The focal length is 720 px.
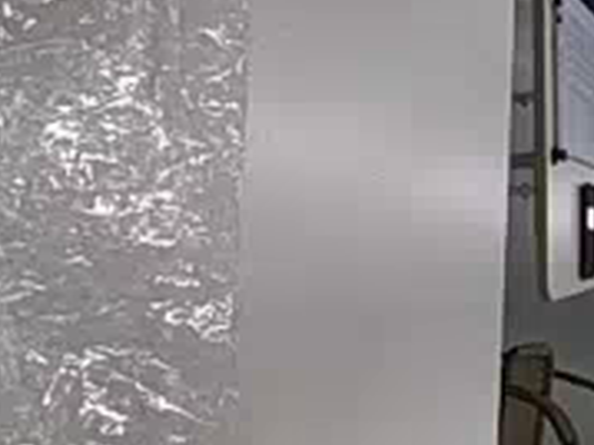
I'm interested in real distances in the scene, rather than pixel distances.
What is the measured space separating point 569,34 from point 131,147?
3.342ft

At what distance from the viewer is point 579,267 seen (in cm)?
117.4

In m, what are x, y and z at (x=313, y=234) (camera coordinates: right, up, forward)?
(0.007, -0.006, 0.329)

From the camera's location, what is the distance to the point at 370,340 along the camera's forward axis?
0.371 meters

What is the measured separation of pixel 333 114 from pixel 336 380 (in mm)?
126

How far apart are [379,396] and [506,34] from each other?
0.299m

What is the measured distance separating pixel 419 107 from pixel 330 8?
10.1cm

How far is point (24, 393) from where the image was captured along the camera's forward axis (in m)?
0.171

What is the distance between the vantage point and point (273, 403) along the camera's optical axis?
299 mm

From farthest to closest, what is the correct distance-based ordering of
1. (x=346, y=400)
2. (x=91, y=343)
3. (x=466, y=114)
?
(x=466, y=114), (x=346, y=400), (x=91, y=343)

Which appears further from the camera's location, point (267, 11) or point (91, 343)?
point (267, 11)

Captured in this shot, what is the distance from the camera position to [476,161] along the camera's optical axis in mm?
491

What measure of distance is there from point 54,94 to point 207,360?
0.087m

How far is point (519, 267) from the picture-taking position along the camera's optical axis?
11.474 feet

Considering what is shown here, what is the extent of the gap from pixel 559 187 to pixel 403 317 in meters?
0.753

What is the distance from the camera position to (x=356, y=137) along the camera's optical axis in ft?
1.193

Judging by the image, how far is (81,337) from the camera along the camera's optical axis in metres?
0.183

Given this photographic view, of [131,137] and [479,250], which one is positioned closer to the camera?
[131,137]

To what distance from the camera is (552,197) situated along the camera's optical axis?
1.047 meters

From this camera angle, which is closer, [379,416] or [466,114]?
[379,416]

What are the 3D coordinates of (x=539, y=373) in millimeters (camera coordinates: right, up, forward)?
(645, -406, 1912)

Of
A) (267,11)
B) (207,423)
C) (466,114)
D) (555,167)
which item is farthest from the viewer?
(555,167)

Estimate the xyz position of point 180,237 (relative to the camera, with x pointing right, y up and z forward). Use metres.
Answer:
(-0.034, -0.005, 0.211)
